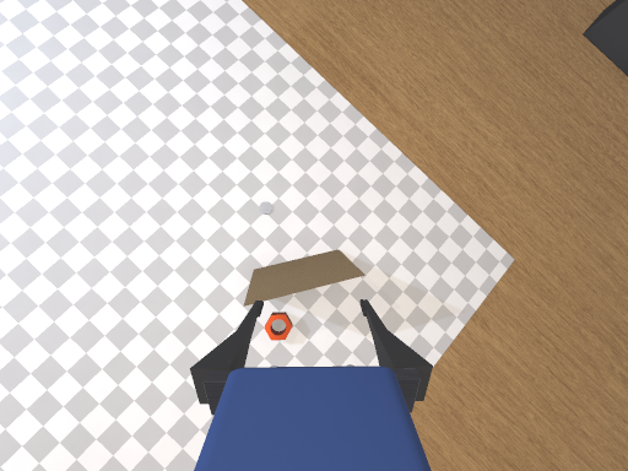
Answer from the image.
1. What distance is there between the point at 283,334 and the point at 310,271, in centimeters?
10cm
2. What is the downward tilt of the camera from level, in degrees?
81 degrees
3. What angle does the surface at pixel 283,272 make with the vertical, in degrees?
19 degrees
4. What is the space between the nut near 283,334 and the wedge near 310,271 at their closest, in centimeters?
3cm
